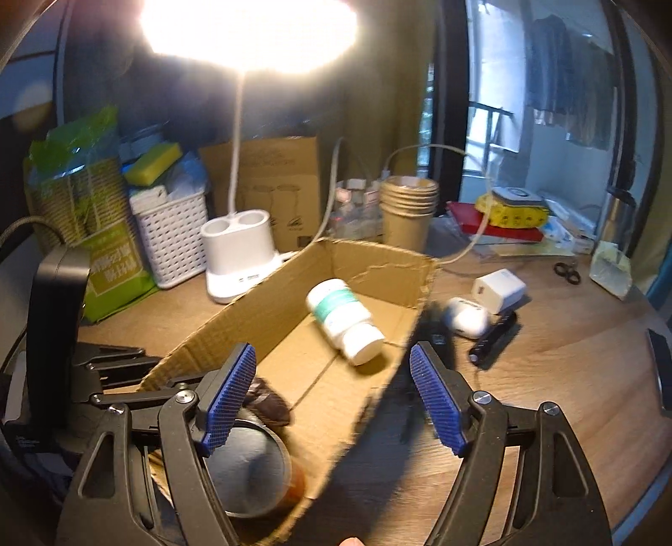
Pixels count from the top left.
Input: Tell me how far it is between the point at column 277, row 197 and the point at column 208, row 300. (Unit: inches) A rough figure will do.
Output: 6
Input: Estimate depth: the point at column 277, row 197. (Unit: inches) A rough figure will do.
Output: 13
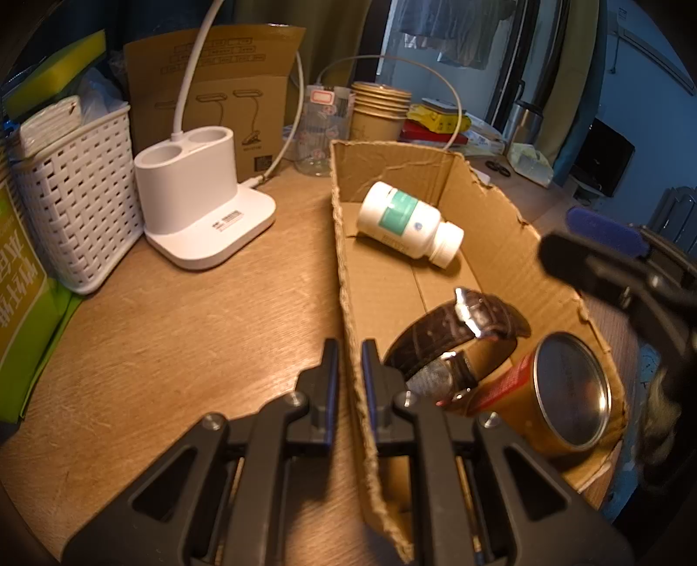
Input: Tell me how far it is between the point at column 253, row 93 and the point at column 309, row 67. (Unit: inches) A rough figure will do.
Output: 7
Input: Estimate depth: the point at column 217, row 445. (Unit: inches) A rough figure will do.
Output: 2
